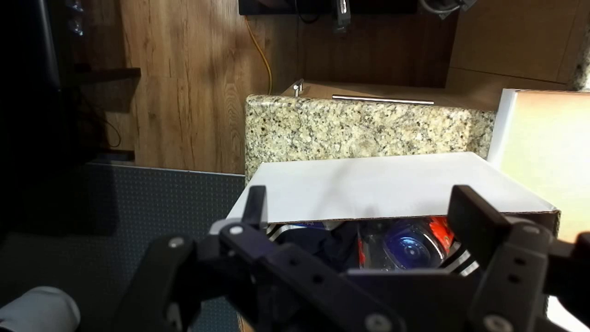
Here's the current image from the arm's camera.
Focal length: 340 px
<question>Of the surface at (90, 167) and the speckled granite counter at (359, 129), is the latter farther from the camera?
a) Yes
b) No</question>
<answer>b) No</answer>
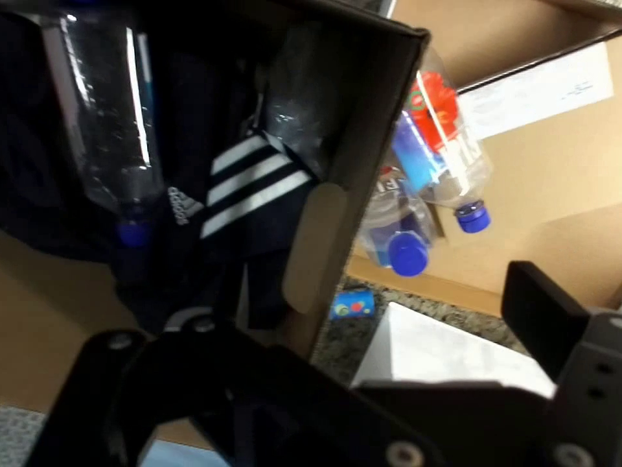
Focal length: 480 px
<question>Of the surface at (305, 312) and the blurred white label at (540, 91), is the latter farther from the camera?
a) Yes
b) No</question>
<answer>a) Yes</answer>
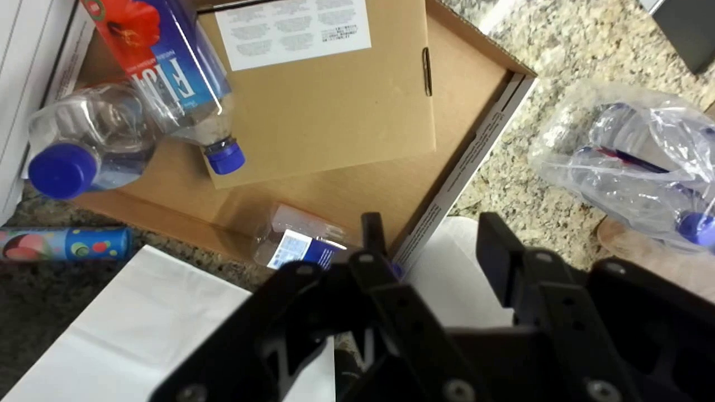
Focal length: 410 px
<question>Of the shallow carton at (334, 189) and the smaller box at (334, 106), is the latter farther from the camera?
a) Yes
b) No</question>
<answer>b) No</answer>
